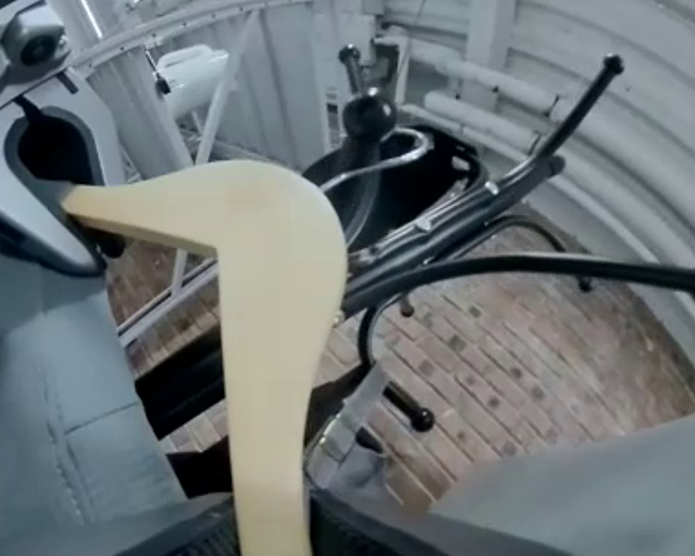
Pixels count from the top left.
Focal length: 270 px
how much farther is pixel (515, 281) compared to pixel (259, 341)
Answer:
Something like 783 millimeters.
From where this photo was taken, how far away is pixel (137, 170)?
Answer:
I'd say 1163 millimeters.
In this picture, how far from the camera is pixel (292, 234)?
Answer:
That's 108 millimeters.
Find the distance between pixel (250, 389) and pixel (259, 341).
Answer:
Estimated: 17 millimeters.
What's the camera depth reading for pixel (522, 440)?
Answer:
Somewhere near 567 millimeters.
